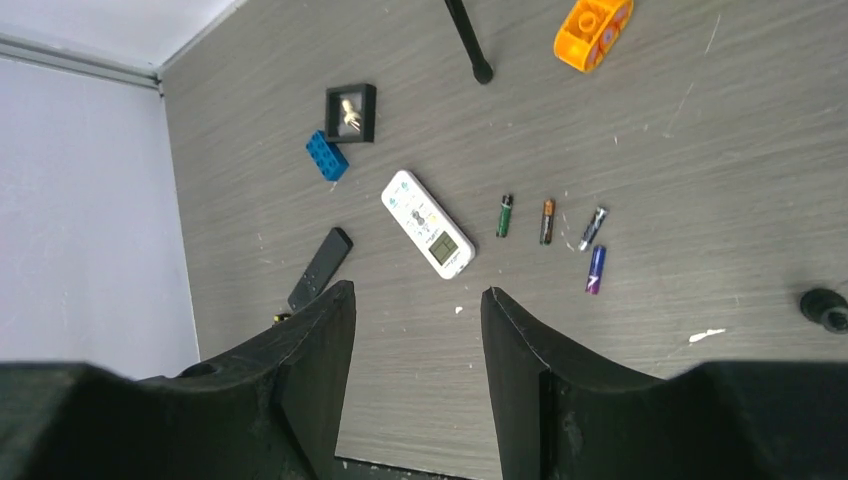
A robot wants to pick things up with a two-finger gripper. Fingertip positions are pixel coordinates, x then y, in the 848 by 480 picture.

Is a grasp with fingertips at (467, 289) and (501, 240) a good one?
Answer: No

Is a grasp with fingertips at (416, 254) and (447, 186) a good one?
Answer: Yes

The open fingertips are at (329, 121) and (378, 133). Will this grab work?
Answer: Yes

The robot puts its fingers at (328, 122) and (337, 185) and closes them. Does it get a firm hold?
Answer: Yes

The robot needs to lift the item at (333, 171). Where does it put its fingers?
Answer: [[323, 123], [350, 175]]

